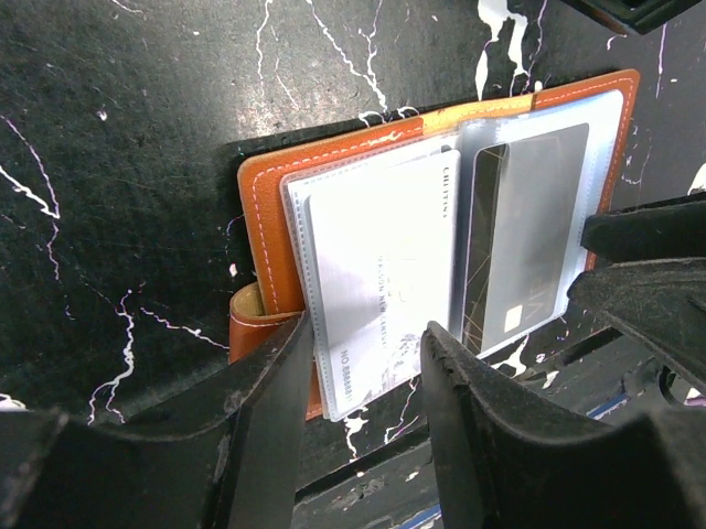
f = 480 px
How long would a straight line from the spot at <573, 152> to the spot at <97, 219> be?
a: 7.2cm
b: 15.7cm
c: 34.2cm
Answer: b
2.9cm — is the spot at <245, 434> closer than that to the camera?
a: Yes
b: No
Answer: b
How much farther away does the spot at <450, 236> sit than the spot at <97, 219>?
a: 11.2cm
b: 3.0cm
c: 7.2cm
d: 4.7cm
Answer: d
